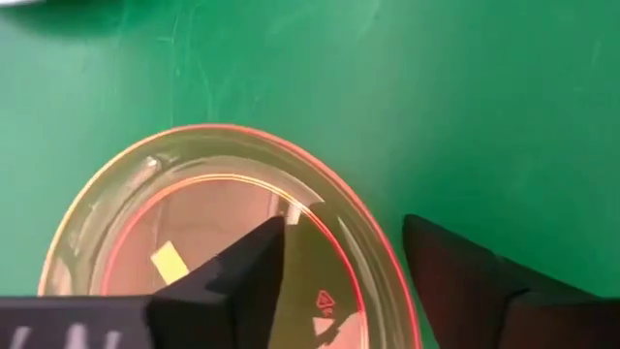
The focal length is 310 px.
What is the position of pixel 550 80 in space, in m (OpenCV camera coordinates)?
(0.076, -0.031, 0.099)

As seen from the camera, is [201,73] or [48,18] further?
[48,18]

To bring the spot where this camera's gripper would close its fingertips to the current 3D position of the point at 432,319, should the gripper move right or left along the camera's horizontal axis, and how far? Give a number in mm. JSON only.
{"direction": "right", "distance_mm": 23}

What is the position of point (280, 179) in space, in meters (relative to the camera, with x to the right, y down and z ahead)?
(-0.012, 0.000, 0.115)

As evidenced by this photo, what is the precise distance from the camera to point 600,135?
0.093 metres

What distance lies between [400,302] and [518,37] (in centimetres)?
9.7

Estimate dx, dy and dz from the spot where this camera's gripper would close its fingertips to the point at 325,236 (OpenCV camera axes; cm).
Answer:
(-0.5, 0.2, 0.5)

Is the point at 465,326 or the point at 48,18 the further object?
the point at 48,18

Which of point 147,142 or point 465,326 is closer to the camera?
point 465,326

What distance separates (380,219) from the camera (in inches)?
4.32

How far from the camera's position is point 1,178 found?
0.155m

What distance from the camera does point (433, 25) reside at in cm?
10.8

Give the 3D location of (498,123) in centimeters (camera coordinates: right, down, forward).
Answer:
(6.1, -1.8, 10.2)

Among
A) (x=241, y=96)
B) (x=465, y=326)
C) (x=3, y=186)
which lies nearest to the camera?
(x=465, y=326)

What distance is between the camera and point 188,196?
0.124m

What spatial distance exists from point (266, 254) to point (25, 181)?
148 millimetres

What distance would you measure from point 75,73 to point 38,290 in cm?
10.3

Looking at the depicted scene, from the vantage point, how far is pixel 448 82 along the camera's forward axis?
10.6 cm

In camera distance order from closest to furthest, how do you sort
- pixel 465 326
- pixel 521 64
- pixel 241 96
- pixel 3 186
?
pixel 465 326
pixel 521 64
pixel 241 96
pixel 3 186

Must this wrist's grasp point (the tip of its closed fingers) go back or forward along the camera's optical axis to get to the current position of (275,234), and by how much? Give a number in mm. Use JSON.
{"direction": "back", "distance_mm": 19}

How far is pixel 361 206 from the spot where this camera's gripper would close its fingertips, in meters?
0.012

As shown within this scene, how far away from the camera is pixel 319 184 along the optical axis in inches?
4.57

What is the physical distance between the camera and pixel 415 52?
0.357 feet

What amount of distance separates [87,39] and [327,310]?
0.166 meters

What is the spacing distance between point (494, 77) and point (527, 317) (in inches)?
3.17

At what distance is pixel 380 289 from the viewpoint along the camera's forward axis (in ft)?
0.359

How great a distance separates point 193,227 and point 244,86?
0.194 ft
